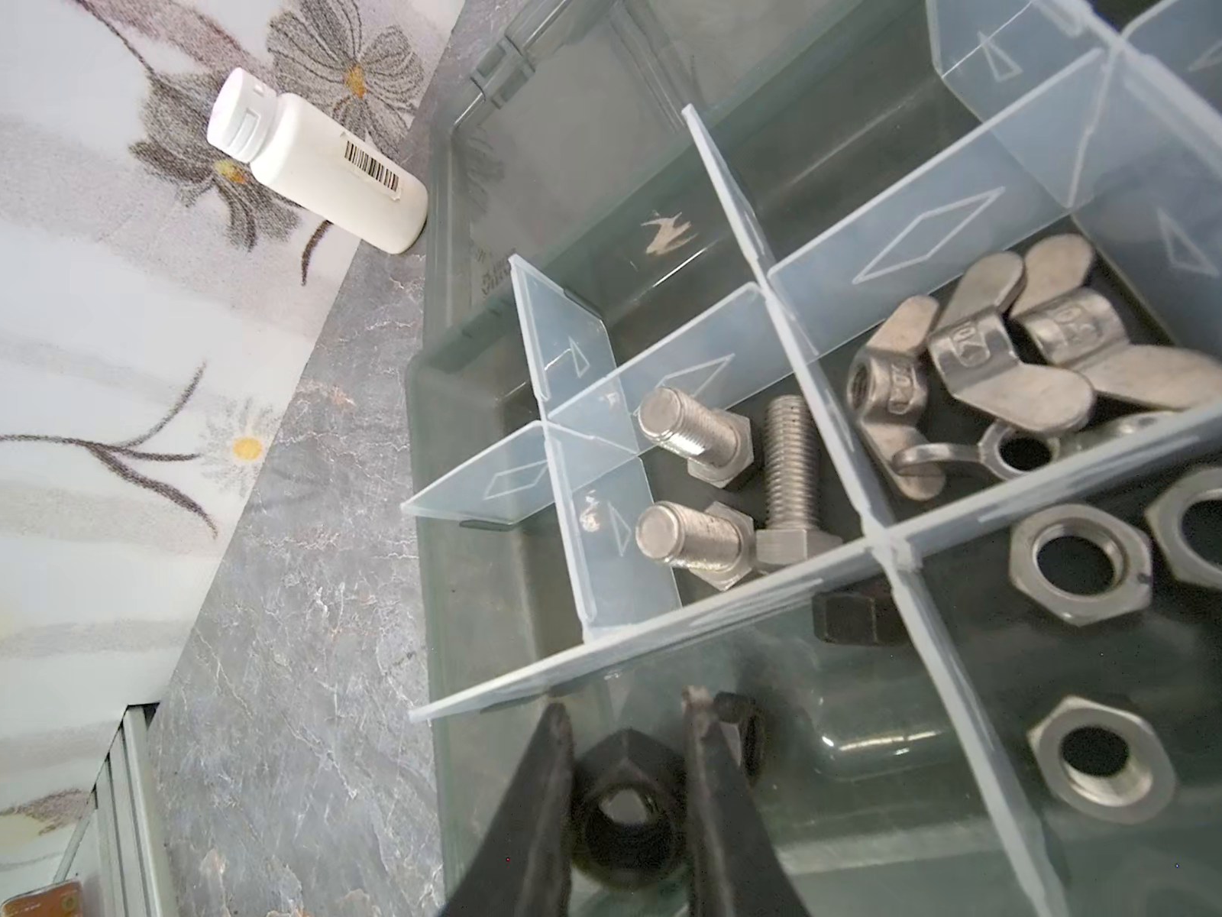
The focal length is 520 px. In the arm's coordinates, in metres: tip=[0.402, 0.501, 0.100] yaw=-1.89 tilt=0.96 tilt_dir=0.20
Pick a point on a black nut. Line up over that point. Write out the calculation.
Black nut: at (738, 711)
Where the gripper would land: (621, 736)
Offset right in the picture ≈ -0.005 m (measured parallel to the ground, though from here the point appears right of the landing spot)
Offset up in the picture ≈ -0.004 m
Picture right, in the arm's axes = (cos(yaw), sin(yaw)) = (cos(-1.89), sin(-1.89)) = (-0.314, -0.949)
Picture up, in the arm's axes = (-sin(yaw), cos(yaw)) = (0.949, -0.314)
Move = offset right × picture right + offset up × picture up = -0.005 × (-0.314, -0.949) + (-0.004) × (0.949, -0.314) = (-0.002, 0.006) m
Goal = tip + move = (0.402, 0.501) + (-0.002, 0.006) = (0.400, 0.507) m
Length of the move = √((-0.002)² + 0.006²) = 0.006 m
Lined up before moving (within 0.02 m)? 0.006 < 0.02, so yes
